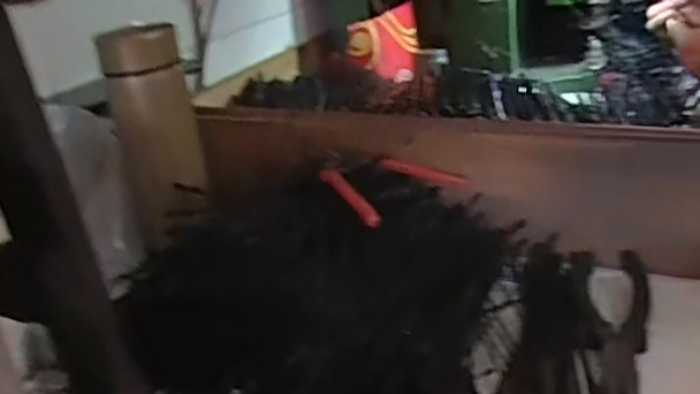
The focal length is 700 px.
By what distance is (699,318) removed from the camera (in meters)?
0.493

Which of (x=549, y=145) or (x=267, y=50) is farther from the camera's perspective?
(x=267, y=50)

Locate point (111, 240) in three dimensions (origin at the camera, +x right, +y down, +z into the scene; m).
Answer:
(-0.184, 0.033, 0.540)

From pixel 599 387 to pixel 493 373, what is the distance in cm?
6.6

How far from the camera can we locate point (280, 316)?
1.452 feet

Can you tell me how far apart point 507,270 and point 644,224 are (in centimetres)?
11.0

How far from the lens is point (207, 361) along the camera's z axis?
45.3 centimetres

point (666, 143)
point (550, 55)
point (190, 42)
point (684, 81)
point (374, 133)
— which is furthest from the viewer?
point (550, 55)

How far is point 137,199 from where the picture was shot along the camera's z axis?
1.806ft

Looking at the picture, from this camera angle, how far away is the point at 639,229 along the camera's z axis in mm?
547

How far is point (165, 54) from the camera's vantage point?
0.536 metres

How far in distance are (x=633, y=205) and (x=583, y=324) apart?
11.9 centimetres

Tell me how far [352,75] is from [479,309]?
498mm

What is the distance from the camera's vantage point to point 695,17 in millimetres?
830

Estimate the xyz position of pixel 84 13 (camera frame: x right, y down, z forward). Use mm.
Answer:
(-293, -203, 774)

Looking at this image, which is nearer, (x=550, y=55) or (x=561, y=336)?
(x=561, y=336)

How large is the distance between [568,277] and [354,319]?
0.648ft

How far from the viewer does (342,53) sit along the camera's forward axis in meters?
0.943

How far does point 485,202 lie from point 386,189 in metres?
0.085

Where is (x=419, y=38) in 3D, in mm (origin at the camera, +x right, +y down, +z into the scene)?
(105, -238, 1057)

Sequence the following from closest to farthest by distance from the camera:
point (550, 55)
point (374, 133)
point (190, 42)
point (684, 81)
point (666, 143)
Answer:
1. point (666, 143)
2. point (374, 133)
3. point (190, 42)
4. point (684, 81)
5. point (550, 55)

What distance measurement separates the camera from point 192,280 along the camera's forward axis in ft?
1.526

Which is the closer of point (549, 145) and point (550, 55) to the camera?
point (549, 145)
